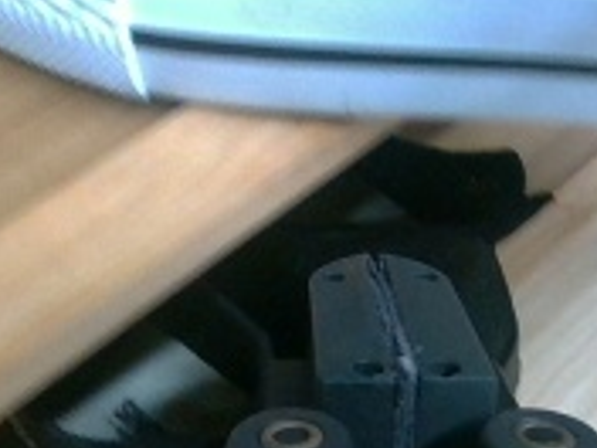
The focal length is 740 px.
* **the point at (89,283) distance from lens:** 102 mm
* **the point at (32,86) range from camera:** 127 mm
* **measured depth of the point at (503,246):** 327 mm
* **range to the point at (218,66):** 115 mm
